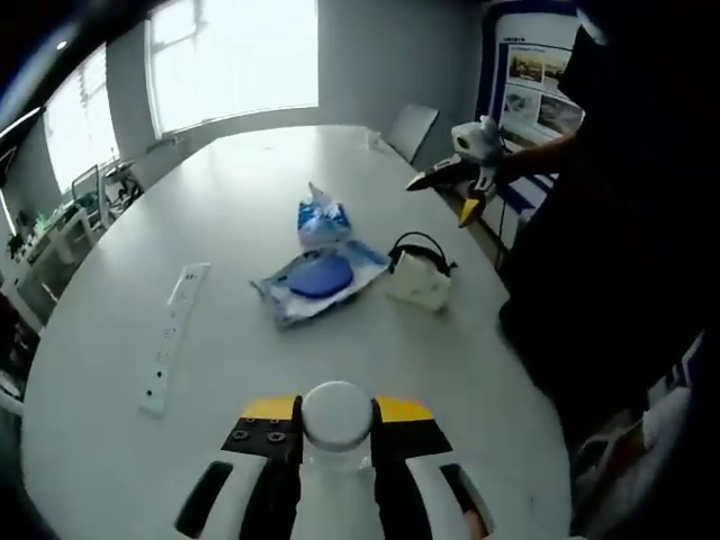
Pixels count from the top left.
What's the camera's distance to the spot at pixel (471, 446) (centimeters)? approx. 21.2 centimetres
What's the camera's distance to the long white power strip at pixel (172, 338) (centimeters)? approx. 31.3 centimetres
What's the camera's distance to the white table at pixel (259, 169) (centimeters)? approx. 76.2 centimetres
What's the camera's distance to the spot at pixel (206, 435) (centimeters)? approx. 22.0 centimetres
What's the camera's distance to the spot at pixel (201, 110) (centimeters)? approx. 154.0 centimetres
What's the camera's distance to the spot at pixel (367, 102) (centimeters)? approx. 160.4 centimetres
